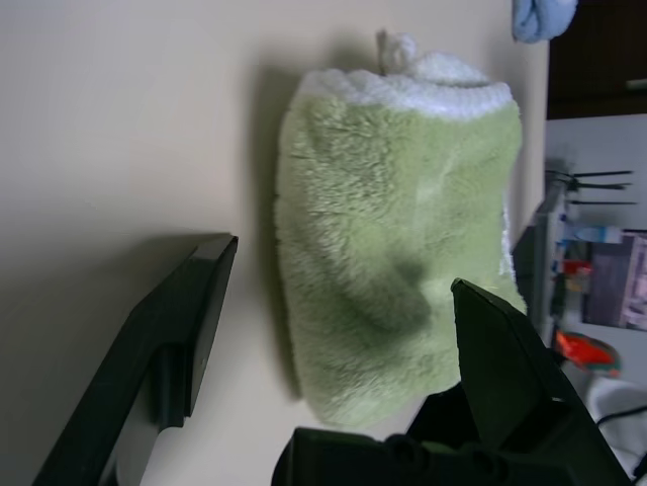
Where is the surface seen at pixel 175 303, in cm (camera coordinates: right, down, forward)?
(-3.0, 1.2, 8.2)

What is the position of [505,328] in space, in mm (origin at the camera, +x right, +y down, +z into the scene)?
(45, 20, 97)

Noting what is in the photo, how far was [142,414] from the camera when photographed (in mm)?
68

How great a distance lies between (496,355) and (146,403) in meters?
0.080

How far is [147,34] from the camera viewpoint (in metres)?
0.094

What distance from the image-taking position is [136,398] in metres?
0.064

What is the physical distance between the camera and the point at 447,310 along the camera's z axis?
0.498ft

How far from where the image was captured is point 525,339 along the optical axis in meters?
0.092

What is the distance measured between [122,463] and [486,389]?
0.271ft

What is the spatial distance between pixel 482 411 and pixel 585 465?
0.096 ft

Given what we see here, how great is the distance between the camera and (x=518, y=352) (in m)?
0.091

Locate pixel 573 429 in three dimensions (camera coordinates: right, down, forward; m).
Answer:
(0.048, 0.035, 0.076)

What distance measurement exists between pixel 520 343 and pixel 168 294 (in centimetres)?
7.9

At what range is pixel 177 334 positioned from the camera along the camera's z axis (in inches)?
2.95

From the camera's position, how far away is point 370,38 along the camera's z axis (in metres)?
0.176

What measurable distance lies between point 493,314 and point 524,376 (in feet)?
0.064

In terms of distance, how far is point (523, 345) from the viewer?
0.298 ft

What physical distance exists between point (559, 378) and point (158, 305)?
0.085 meters
